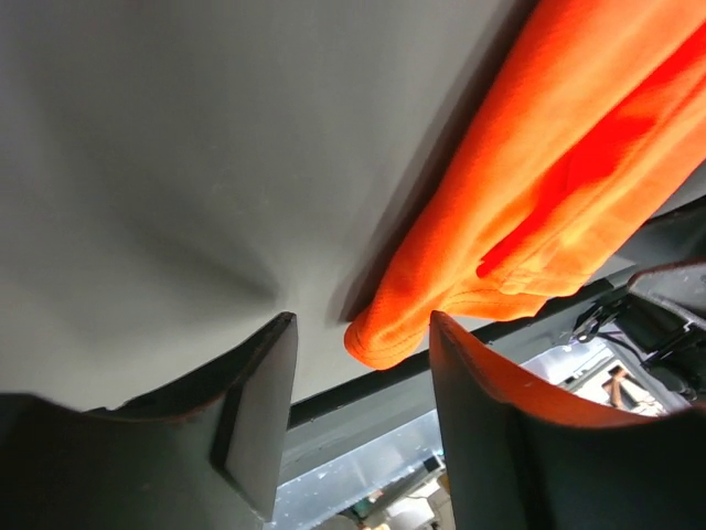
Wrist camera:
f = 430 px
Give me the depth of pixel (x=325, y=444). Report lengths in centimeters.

33.3 centimeters

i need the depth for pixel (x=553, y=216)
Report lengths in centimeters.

17.1 centimeters

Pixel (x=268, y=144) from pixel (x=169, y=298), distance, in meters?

0.055 meters

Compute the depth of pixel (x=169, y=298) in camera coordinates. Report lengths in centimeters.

12.2 centimeters

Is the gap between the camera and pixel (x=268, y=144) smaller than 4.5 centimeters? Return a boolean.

false

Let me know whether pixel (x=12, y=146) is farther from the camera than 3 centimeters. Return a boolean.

true

